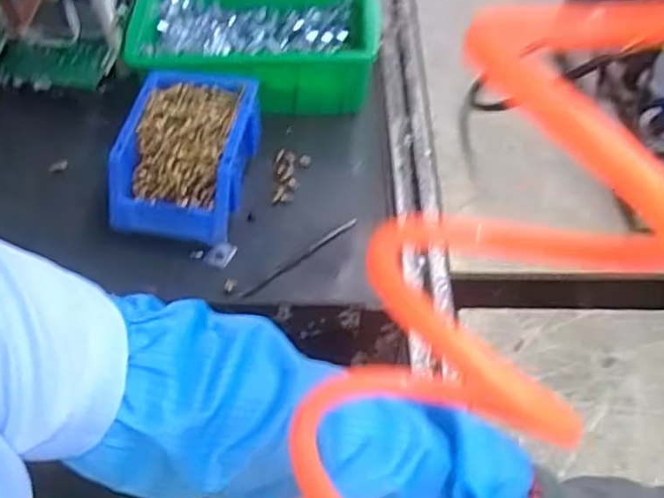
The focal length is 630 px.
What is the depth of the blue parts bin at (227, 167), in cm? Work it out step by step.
Opposite edges: (181, 73), (181, 241)
Real span ≈ 15.2 cm
Span in pixels = 241 - 73 = 168 px
Depth = focal length * real span / span in pixels = 630 * 15.2 / 168 = 57.0 cm
